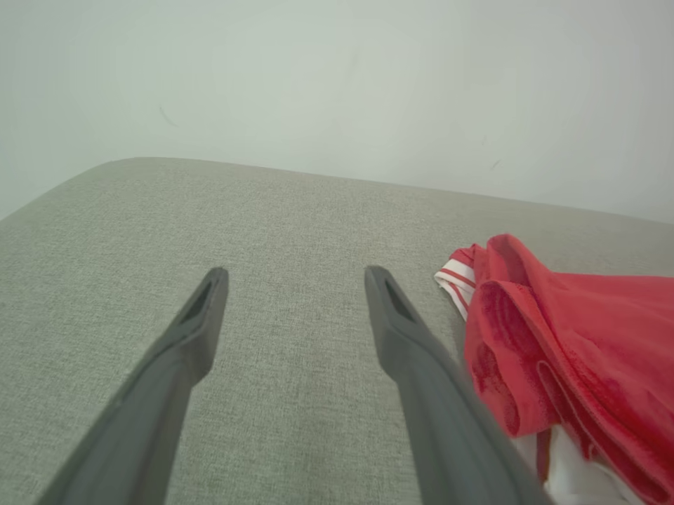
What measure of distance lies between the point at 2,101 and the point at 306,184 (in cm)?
64.4

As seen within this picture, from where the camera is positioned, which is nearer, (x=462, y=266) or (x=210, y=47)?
(x=462, y=266)

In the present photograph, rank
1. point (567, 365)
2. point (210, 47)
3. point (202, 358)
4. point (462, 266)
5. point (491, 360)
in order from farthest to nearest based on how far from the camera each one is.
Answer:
point (210, 47) → point (462, 266) → point (491, 360) → point (567, 365) → point (202, 358)

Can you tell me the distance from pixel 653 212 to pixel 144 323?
0.839 m

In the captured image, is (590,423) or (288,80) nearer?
(590,423)

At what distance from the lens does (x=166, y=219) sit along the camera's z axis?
303 mm

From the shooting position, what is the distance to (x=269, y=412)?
17.3 centimetres

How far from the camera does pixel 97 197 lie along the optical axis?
1.098ft

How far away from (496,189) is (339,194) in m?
0.381

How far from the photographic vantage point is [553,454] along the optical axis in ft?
0.506

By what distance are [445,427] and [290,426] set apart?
126mm

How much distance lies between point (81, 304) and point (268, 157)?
463 millimetres

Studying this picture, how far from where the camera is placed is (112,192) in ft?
1.141

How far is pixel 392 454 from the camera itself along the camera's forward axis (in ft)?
0.548

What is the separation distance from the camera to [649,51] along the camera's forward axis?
53.7cm

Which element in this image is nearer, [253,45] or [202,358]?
[202,358]

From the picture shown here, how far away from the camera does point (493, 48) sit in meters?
0.538

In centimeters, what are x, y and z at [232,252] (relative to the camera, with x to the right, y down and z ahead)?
(-8.3, 0.0, 26.8)

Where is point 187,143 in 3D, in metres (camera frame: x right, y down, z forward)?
(-0.273, -0.202, 0.604)

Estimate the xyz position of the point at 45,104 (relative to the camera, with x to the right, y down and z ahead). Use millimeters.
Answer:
(-536, -279, 563)

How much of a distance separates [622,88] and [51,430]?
79.1 centimetres

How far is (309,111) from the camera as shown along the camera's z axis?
0.580 meters

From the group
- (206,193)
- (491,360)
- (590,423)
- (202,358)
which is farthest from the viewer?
(206,193)
